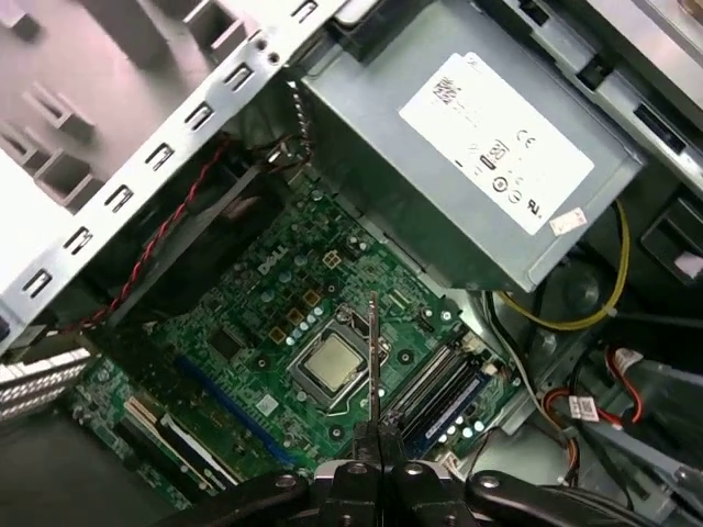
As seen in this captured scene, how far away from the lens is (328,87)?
18.6cm

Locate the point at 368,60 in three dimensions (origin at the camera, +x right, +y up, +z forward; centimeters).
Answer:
(0.8, 9.0, 18.6)

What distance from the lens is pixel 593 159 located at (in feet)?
0.618

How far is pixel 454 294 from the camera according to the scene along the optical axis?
0.339m

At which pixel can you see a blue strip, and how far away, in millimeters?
(453, 407), 309 millimeters

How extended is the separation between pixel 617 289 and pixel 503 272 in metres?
0.120

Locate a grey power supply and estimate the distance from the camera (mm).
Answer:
[483,165], 187 mm

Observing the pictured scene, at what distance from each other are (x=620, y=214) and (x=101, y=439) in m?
0.379

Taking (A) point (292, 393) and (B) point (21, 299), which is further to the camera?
(A) point (292, 393)

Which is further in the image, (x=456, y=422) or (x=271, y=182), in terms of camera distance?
(x=456, y=422)

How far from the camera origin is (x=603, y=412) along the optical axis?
27.1cm

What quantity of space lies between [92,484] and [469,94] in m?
0.319

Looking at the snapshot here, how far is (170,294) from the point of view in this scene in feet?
0.742

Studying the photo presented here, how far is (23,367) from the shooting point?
22.9cm

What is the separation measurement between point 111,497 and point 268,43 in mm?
290

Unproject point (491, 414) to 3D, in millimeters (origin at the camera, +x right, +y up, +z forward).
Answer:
(107, -110, 327)

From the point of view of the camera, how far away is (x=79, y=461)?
0.287 meters

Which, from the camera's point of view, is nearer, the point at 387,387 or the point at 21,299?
the point at 21,299

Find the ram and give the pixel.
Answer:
[374, 363]

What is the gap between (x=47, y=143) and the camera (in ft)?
1.068
